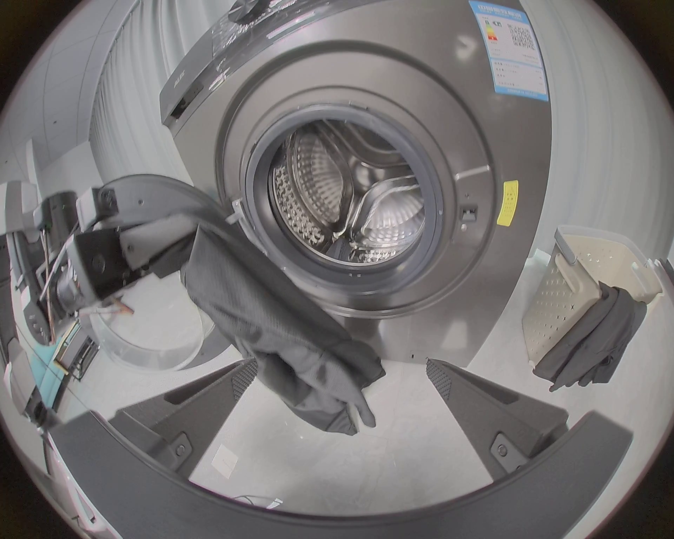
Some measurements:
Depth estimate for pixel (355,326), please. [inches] 17 in or so.
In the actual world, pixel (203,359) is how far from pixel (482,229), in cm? About 62 cm, straight-line.
